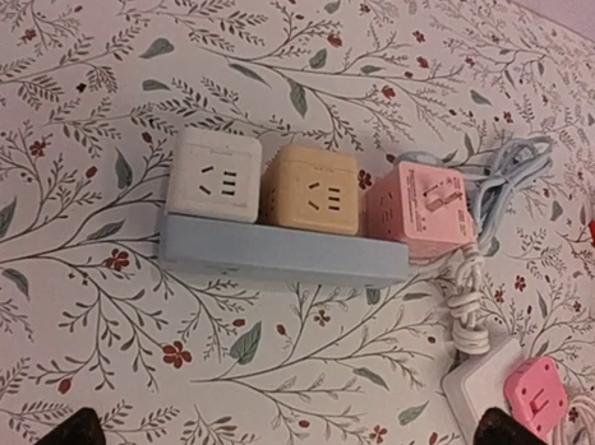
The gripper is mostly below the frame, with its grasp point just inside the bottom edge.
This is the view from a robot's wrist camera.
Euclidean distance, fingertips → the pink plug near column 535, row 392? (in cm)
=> The pink plug near column 535, row 392 is located 31.3 cm from the end effector's fingertips.
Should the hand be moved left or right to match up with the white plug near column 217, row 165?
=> The white plug near column 217, row 165 lies to the gripper's left.
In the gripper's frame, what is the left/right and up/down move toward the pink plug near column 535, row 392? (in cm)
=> To center the pink plug near column 535, row 392 on the tool axis, the gripper moves 20.7 cm right and 17.6 cm down.
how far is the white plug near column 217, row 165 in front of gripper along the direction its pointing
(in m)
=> The gripper's remaining advance to be level with the white plug near column 217, row 165 is 0.193 m.
